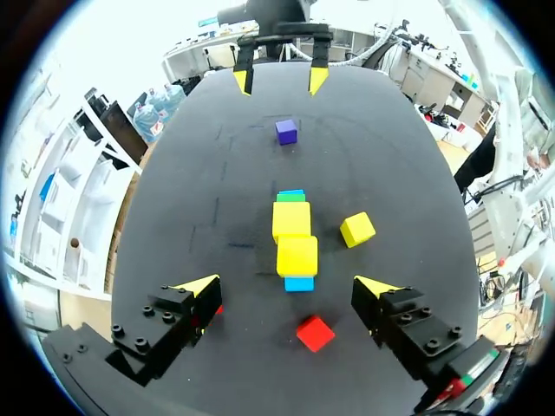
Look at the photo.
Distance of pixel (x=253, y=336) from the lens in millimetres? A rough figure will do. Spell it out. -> One hundred eighty-three millimetres
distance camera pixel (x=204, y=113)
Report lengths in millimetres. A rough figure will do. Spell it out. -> Three hundred seventy-two millimetres
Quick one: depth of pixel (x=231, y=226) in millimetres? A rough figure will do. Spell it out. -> Two hundred forty-six millimetres
